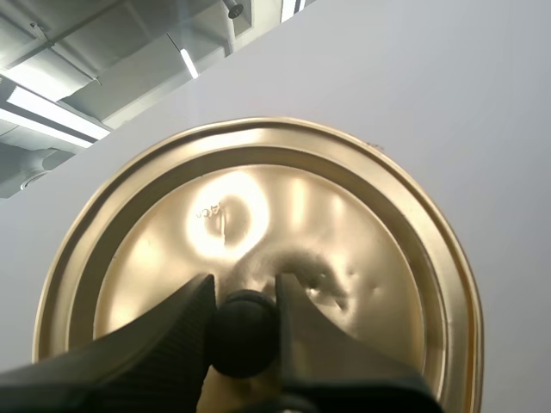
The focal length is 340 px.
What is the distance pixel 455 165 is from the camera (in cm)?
24.4

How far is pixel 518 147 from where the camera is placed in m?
0.25

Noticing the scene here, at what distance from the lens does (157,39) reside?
92.0 cm

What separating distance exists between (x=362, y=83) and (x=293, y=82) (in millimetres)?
54

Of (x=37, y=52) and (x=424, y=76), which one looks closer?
(x=424, y=76)

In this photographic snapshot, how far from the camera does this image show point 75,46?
34.21 inches

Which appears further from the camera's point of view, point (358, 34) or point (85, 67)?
point (85, 67)

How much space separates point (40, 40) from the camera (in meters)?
0.82

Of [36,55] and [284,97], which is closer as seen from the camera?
[284,97]

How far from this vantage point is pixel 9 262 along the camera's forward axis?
0.785 feet

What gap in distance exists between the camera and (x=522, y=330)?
220mm

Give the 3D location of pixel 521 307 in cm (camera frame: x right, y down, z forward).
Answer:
(16.2, 6.9, 22.3)

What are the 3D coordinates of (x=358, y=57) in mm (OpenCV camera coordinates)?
(62, -119, 267)

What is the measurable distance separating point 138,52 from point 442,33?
898 millimetres

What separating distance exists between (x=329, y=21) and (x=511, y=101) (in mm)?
157

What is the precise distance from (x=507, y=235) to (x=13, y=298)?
35.1 centimetres

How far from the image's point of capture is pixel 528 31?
0.27 metres

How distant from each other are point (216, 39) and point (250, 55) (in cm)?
75.0

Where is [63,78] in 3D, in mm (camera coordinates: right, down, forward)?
(-597, -348, 906)

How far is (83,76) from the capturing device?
920mm

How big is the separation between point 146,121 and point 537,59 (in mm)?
313
